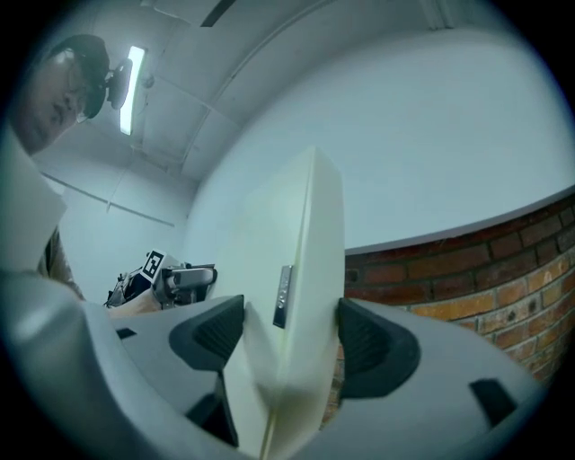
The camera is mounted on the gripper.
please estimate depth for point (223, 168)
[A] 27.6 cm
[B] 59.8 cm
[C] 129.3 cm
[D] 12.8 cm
[C]
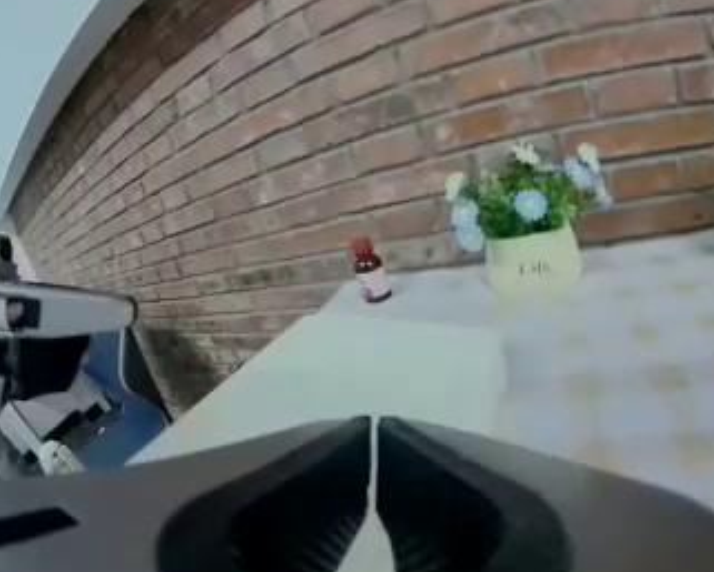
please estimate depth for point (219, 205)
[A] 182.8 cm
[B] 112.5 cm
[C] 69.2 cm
[C]
